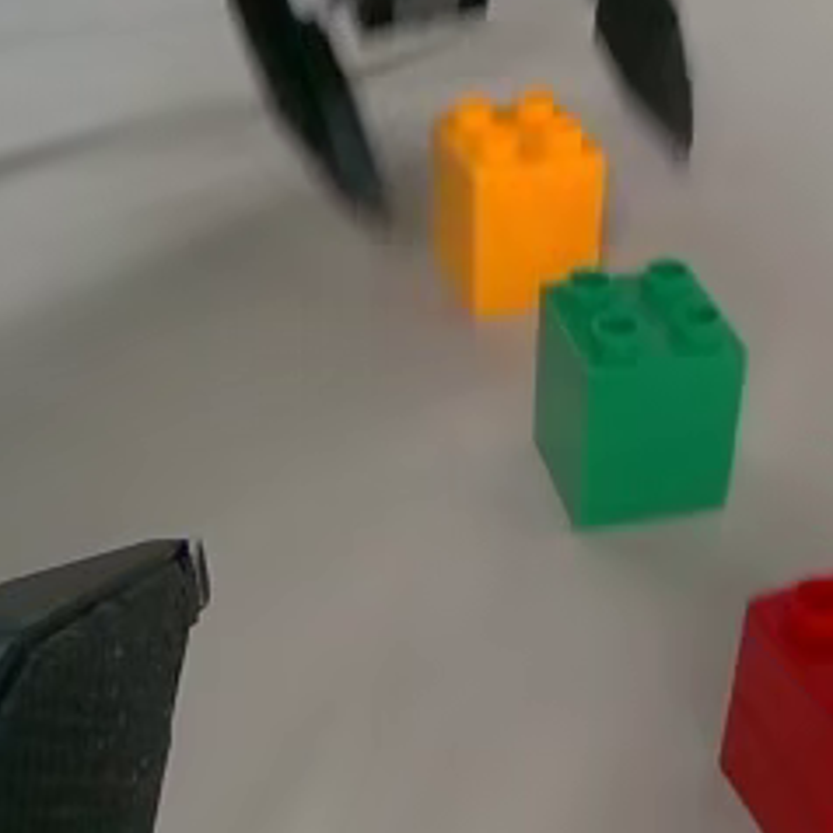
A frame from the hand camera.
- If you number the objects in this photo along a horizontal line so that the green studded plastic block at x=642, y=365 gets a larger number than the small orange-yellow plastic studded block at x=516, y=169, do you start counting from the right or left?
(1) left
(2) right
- (1)
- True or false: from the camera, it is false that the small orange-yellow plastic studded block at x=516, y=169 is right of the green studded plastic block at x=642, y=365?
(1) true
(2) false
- (1)
